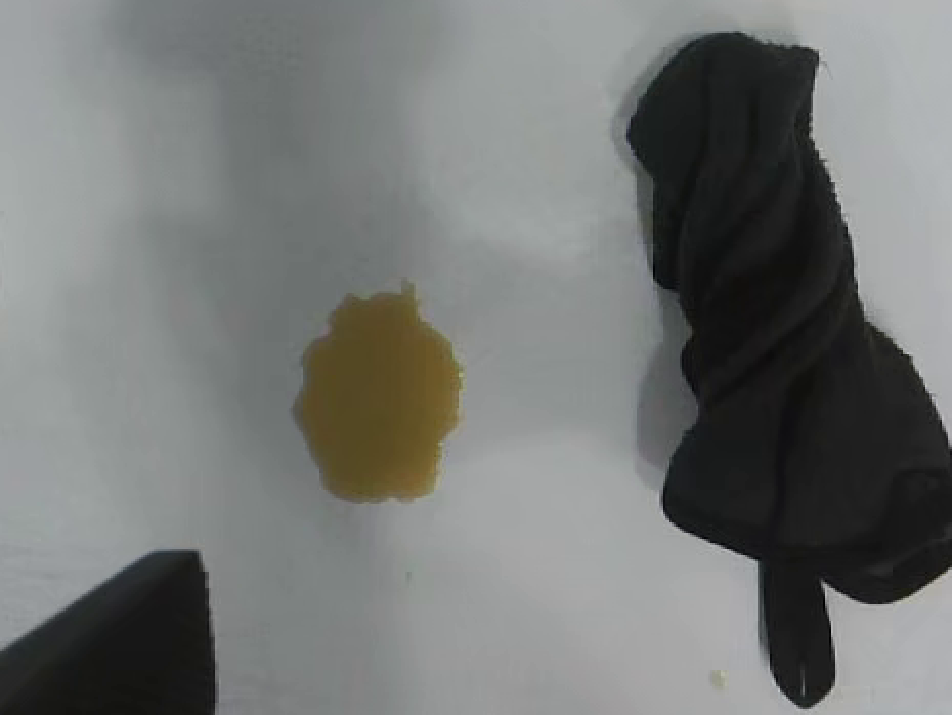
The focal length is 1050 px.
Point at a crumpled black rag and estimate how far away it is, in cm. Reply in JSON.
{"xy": [779, 375], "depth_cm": 23.5}
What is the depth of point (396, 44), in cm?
28.4
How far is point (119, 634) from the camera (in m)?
0.100
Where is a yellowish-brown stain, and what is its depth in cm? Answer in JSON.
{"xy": [379, 396], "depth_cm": 29.2}
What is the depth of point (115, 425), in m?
0.311
